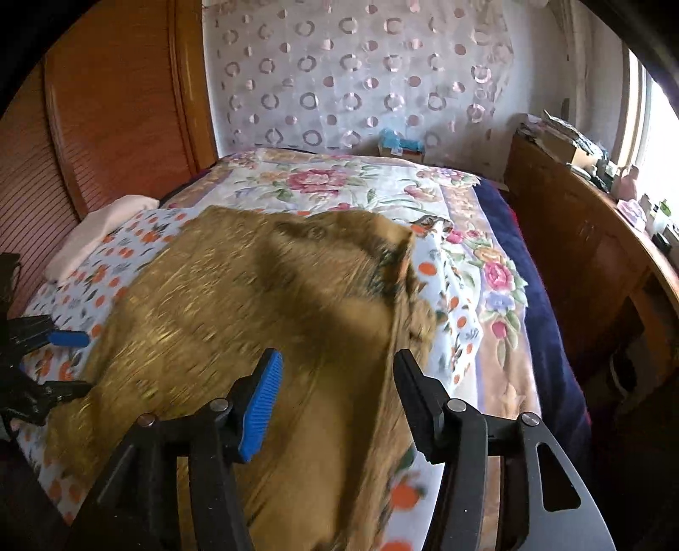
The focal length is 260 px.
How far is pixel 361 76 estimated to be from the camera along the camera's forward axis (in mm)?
1364

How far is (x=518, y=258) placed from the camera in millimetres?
698

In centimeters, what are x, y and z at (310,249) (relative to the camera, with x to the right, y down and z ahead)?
(-2.5, -3.8, 24.4)

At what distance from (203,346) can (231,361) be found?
30mm

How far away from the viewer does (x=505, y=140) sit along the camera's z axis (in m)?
1.422

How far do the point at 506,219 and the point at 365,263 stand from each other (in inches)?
36.78

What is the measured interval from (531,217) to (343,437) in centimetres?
175.8

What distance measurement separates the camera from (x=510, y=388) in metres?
0.422

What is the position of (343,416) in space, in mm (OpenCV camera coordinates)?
(3, 73, 139)

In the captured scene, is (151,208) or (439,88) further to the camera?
(439,88)

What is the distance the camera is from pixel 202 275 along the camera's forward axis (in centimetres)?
24.4

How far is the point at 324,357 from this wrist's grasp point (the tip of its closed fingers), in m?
0.037

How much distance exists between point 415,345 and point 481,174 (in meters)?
2.040

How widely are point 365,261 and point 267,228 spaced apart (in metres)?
0.130

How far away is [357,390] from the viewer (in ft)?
0.483

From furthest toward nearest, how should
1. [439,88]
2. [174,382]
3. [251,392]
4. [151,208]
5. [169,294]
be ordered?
[439,88] → [151,208] → [169,294] → [174,382] → [251,392]

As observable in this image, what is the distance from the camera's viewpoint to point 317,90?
148.4cm

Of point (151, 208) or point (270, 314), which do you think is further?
point (151, 208)

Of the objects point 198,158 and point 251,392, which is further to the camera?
point 198,158

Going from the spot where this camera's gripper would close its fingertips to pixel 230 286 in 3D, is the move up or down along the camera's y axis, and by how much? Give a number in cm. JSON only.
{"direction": "up", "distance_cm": 4.0}

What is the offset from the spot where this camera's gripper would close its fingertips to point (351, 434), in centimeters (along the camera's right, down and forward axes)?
(0.7, 4.5, 0.3)

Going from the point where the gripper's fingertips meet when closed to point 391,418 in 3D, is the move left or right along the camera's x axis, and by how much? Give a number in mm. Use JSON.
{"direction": "right", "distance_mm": 30}

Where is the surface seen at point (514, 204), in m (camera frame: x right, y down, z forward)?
(1.260, -0.614, 1.484)

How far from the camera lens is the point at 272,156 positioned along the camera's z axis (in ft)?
4.008

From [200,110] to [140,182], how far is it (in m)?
1.240

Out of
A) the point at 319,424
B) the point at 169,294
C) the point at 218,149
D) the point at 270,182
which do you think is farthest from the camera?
the point at 218,149

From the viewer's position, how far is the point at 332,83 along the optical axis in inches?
56.31
